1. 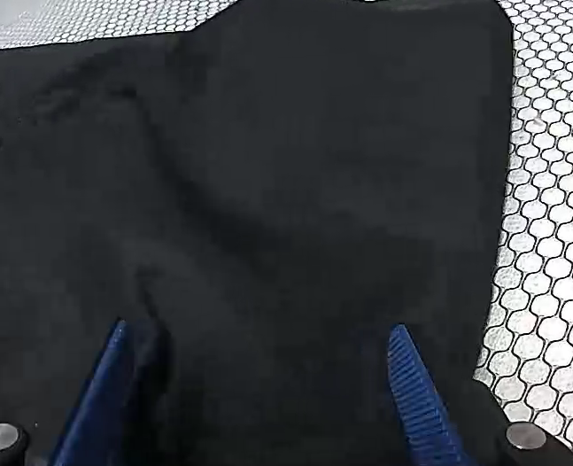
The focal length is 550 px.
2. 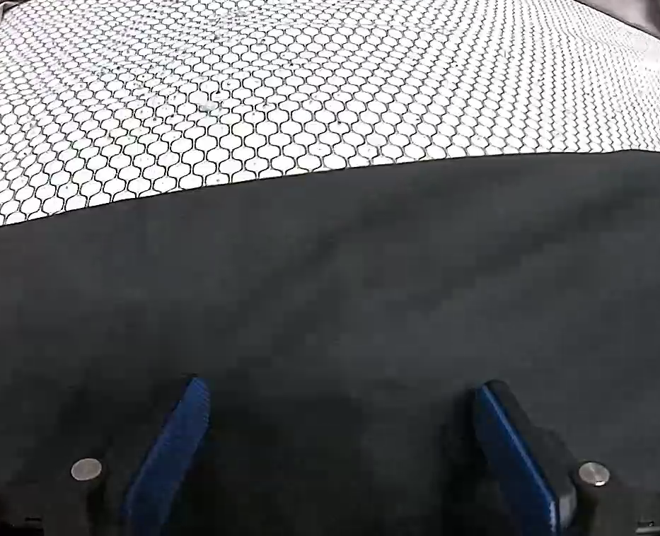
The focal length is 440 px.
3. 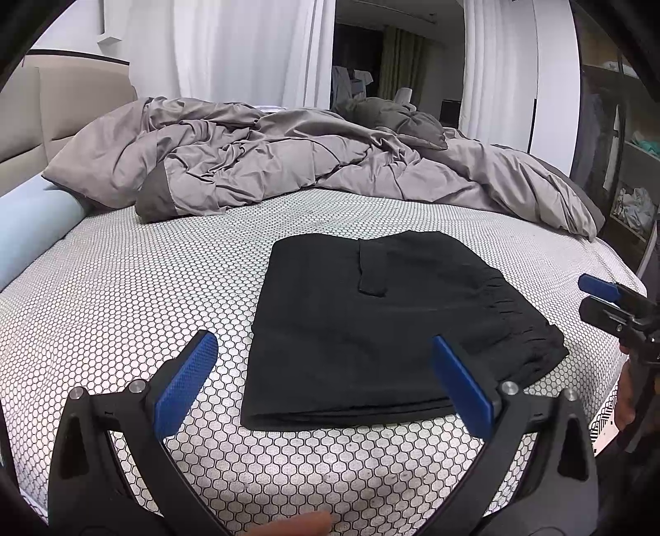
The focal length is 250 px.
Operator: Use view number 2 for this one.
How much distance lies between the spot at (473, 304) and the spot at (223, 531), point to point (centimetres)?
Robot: My estimate is 11.5cm.
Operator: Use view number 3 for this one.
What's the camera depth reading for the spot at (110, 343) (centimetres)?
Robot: Approximately 21.7cm.
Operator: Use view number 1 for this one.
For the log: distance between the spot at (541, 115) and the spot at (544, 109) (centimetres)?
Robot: Around 0.4cm.
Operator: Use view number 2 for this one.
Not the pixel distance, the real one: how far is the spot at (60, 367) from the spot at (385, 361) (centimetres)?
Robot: Roughly 11.0cm in a straight line.
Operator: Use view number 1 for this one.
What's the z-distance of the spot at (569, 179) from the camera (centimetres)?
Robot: I'd say 20.0cm.
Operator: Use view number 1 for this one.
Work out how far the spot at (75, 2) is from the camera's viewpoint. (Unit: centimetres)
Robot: About 51.7cm.
